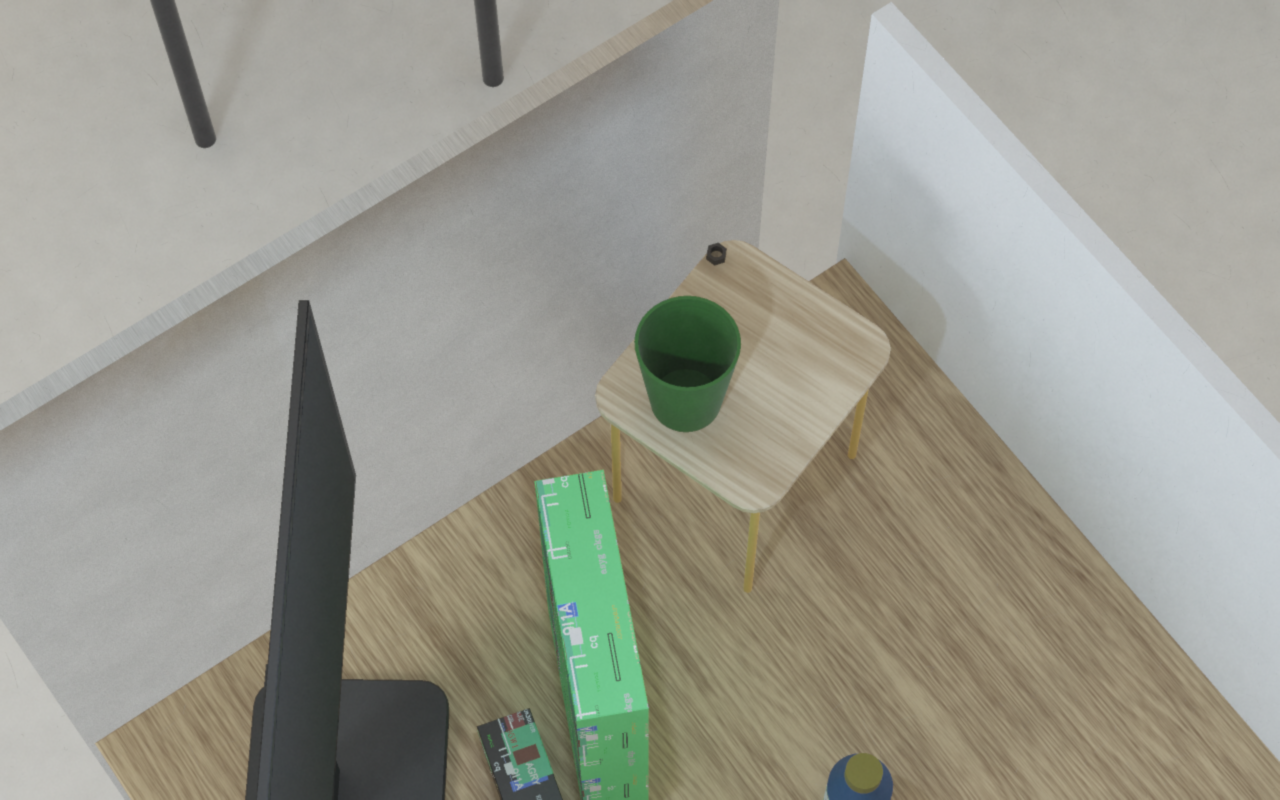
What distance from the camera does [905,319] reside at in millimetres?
2252

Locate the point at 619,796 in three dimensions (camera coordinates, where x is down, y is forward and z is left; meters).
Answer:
(0.328, 2.000, 0.017)

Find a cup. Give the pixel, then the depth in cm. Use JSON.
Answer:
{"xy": [687, 358], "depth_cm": 198.6}

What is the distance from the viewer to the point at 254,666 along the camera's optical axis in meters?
2.12

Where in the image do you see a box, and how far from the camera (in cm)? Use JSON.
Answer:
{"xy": [594, 638], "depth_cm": 183.1}

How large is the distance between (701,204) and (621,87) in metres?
0.31

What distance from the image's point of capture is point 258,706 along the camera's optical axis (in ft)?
6.87

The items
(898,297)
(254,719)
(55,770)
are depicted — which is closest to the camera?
(254,719)

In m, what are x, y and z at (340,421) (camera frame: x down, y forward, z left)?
(0.018, 1.975, 0.244)

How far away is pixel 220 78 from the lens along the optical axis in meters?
3.16

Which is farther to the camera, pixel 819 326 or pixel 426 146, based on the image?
pixel 426 146

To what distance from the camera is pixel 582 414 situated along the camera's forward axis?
260.4cm

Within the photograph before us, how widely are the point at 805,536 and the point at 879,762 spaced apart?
0.930ft

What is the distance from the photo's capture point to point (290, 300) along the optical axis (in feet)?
6.63

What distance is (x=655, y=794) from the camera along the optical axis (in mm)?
2070

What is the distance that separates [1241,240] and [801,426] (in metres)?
1.26

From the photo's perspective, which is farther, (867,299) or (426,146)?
(426,146)

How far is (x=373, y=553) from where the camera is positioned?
254.6cm

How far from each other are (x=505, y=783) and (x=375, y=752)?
0.12 metres
